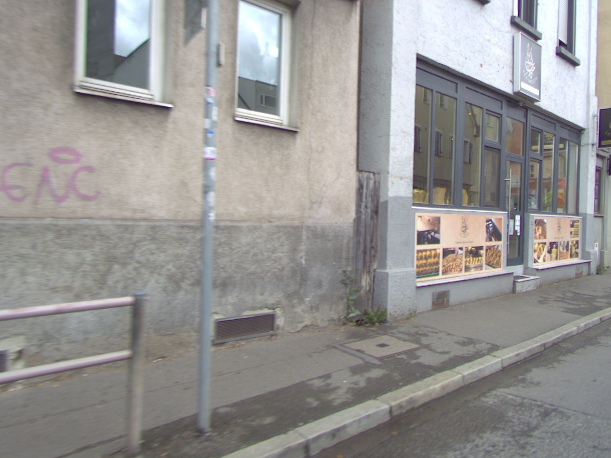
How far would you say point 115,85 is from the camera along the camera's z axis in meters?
4.14

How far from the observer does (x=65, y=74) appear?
3.68 m

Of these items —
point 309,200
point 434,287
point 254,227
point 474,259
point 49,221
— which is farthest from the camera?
point 474,259

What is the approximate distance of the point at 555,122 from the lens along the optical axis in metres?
10.6

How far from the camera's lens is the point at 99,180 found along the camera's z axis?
154 inches

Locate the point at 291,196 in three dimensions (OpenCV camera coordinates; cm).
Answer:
(-17, -35, 526)

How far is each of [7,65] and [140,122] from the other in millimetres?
1045

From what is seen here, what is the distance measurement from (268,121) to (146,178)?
1.63 m

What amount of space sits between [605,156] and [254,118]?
1175 centimetres

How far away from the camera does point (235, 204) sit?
481cm

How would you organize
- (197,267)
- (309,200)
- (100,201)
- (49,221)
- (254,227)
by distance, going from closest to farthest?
(49,221), (100,201), (197,267), (254,227), (309,200)

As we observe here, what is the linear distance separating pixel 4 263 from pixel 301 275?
2922 mm

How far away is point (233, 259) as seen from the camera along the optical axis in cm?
478

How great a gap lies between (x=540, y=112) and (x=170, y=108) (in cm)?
853

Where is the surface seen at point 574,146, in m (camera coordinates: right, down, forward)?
(6.92, -2.06, 12.00)

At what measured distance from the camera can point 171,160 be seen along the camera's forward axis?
14.2 ft

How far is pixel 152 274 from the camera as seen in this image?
4.19 m

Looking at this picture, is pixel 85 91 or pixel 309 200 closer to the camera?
pixel 85 91

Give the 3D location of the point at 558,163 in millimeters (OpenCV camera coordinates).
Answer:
(5833, -1456, 10740)

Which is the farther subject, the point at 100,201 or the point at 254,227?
the point at 254,227

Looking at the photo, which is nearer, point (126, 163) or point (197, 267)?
point (126, 163)

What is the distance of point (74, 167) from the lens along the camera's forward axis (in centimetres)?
377

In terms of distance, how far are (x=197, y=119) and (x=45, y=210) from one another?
1566 mm
